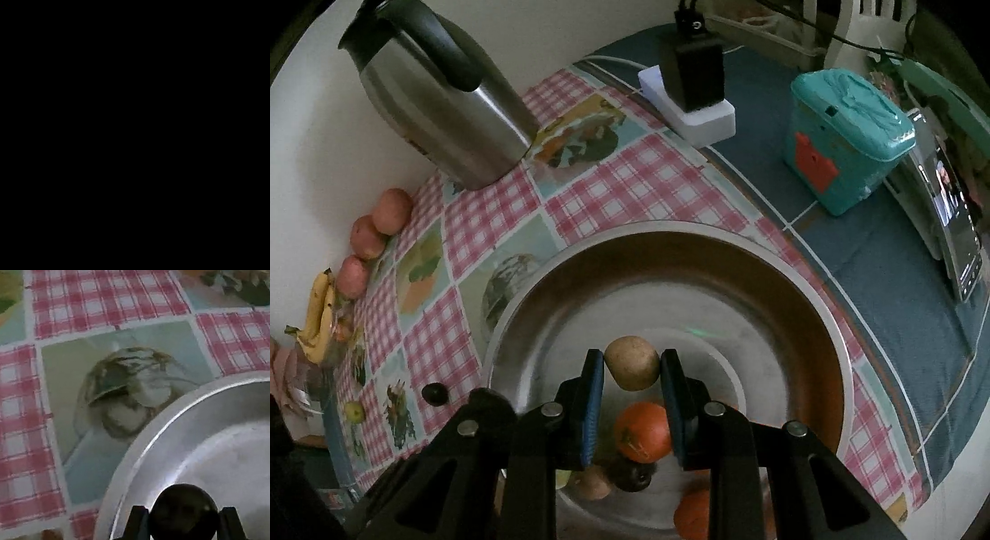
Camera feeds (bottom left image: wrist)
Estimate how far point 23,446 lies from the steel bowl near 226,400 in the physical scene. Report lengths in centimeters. 12.4 centimeters
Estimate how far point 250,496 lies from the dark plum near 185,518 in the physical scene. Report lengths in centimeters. 8.6 centimeters
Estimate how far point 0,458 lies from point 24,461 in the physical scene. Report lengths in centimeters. 1.6 centimeters
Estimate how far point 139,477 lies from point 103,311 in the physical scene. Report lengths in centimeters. 14.0 centimeters
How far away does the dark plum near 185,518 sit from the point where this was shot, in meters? 0.109 meters
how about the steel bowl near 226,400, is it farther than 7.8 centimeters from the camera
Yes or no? yes
